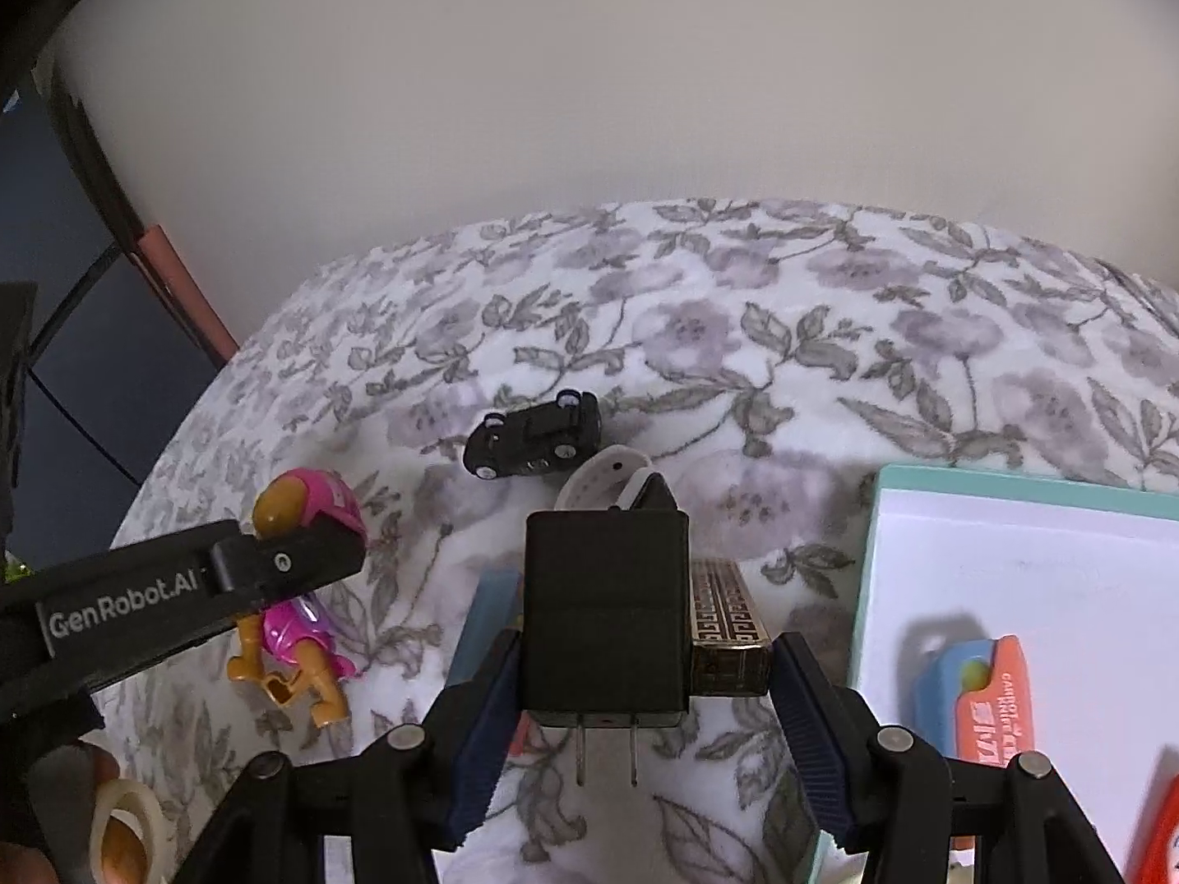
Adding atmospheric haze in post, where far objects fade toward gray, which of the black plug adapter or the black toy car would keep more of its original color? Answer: the black plug adapter
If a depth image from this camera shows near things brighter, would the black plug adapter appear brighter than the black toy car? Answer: yes
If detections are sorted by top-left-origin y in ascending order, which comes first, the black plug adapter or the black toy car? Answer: the black toy car
